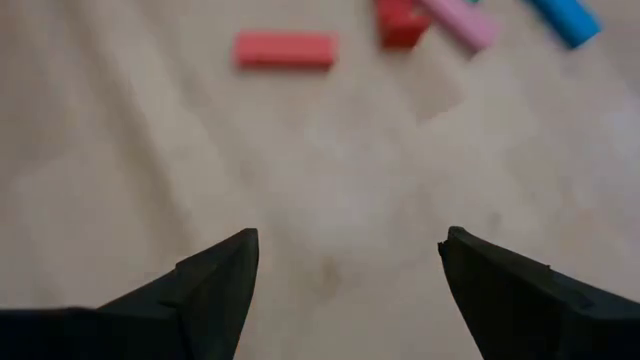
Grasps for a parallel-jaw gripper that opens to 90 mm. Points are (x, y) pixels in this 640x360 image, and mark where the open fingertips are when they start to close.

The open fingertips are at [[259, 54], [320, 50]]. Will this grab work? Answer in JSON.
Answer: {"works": false, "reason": "too_narrow"}

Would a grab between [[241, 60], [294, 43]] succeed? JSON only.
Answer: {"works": false, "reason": "too_narrow"}

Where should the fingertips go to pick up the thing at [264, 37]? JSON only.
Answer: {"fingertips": [[284, 76], [285, 29]]}

